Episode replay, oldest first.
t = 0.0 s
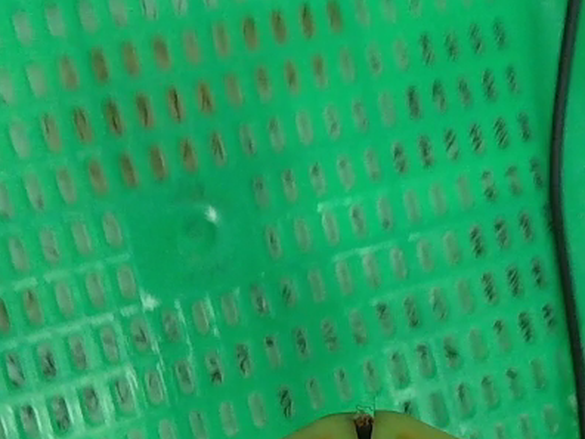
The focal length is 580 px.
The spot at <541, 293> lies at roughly 5.3 inches from the camera.
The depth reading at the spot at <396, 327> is 5.2 inches.
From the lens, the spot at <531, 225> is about 5.3 inches away.
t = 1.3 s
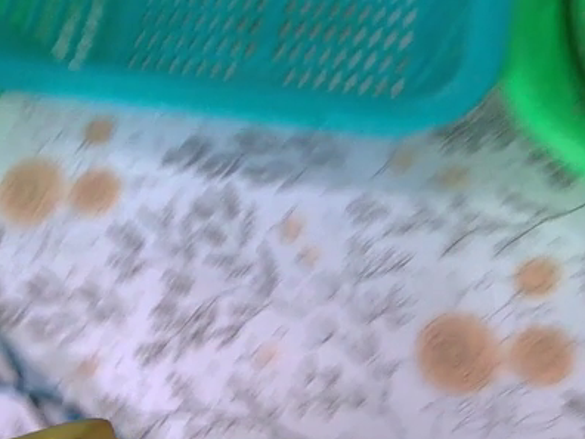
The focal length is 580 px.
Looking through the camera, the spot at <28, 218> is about 13.8 inches away.
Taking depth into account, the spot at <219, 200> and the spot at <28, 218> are 4.5 inches apart.
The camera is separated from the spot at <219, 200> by 12.9 inches.
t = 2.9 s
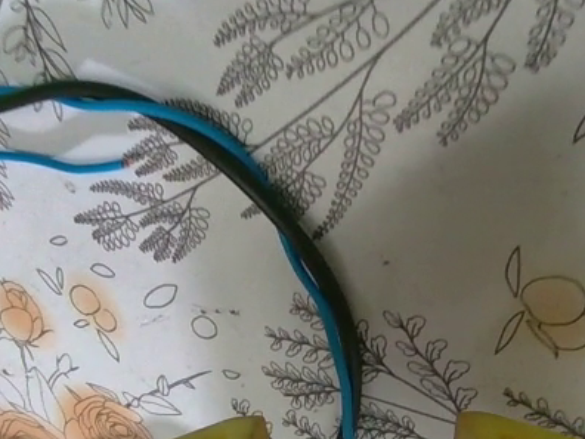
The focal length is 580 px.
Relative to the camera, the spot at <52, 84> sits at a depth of 4.3 inches.
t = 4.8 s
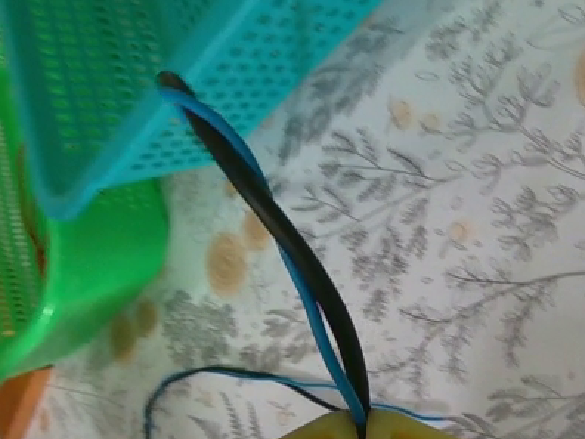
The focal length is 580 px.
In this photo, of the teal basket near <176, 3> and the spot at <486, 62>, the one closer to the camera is the spot at <486, 62>.
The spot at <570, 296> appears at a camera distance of 8.7 inches.
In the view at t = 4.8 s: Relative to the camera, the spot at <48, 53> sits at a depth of 14.7 inches.
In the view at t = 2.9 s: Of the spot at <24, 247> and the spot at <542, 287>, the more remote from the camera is the spot at <24, 247>.
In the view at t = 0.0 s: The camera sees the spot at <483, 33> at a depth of 5.3 inches.
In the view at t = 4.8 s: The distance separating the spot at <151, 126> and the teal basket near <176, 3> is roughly 8.1 inches.
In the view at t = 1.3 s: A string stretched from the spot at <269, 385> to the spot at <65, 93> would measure 6.4 inches.
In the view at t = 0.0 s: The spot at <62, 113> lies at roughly 5.2 inches from the camera.
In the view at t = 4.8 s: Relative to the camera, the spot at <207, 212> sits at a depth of 15.7 inches.
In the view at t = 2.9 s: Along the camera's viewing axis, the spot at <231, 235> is 4.2 inches out.
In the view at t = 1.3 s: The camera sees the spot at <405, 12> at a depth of 13.0 inches.
